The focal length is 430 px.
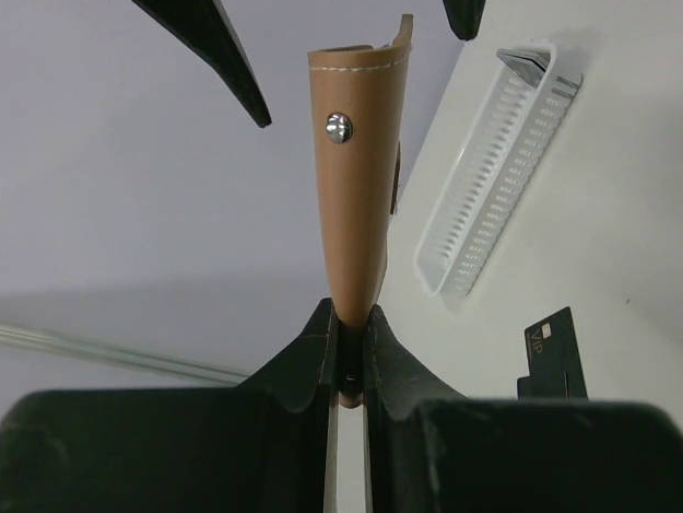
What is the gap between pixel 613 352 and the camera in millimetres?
276

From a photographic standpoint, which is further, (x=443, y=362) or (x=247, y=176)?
(x=247, y=176)

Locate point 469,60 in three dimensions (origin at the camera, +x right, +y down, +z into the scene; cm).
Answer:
(19.6, -29.9, 64.7)

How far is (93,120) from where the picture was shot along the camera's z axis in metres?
0.697

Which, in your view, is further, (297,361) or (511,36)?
(511,36)

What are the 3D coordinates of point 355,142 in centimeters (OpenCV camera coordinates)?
(0.3, -2.5, 9.5)

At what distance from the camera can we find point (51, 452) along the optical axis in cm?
3.2

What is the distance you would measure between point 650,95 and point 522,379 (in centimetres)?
23.5

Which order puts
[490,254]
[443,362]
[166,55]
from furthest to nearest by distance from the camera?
[166,55] → [443,362] → [490,254]

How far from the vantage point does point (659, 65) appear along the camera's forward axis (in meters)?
0.300

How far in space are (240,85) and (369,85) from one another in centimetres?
5.5

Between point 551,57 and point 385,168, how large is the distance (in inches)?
13.75

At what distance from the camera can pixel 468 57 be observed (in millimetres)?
656

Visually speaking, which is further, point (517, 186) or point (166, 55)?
point (166, 55)

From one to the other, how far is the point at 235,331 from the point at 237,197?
300 mm

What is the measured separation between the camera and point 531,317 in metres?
0.362

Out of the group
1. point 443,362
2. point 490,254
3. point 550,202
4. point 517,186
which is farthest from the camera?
point 443,362

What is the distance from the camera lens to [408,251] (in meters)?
0.685

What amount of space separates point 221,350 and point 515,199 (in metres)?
0.716

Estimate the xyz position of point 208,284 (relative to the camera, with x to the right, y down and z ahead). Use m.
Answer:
(-0.265, 0.057, 0.853)

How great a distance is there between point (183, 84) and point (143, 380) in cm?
60.1

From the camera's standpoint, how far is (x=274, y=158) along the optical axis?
751mm

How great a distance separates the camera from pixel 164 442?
3.2 cm
